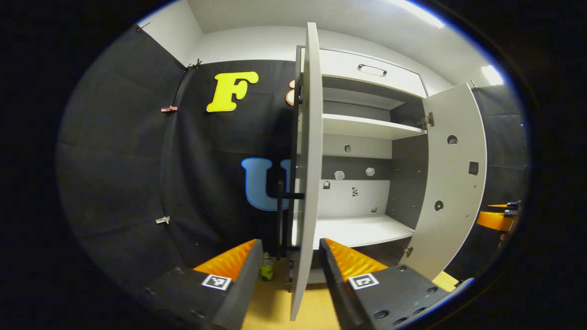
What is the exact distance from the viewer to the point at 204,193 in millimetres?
705

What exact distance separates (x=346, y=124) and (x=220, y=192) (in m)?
0.657

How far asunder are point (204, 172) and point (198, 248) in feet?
1.792

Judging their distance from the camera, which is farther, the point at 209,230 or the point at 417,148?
the point at 209,230

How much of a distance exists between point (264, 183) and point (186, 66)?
101.9 cm

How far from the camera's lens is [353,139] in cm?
65.0

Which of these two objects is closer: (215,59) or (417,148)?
(417,148)

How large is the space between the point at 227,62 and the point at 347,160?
3.054 ft

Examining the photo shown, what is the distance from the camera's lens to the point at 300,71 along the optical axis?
1.139 feet

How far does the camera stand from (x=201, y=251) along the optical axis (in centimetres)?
70.1

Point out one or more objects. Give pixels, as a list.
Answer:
- small green bottle (266, 268)

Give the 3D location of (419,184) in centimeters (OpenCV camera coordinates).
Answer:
(47.7, 7.9, 45.2)

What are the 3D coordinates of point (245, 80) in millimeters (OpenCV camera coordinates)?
(-258, -525, 722)

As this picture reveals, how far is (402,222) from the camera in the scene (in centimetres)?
52.1

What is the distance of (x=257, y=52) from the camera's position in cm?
75.1

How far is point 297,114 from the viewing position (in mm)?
350

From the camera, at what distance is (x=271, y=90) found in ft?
2.430

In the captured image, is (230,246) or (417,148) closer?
(417,148)
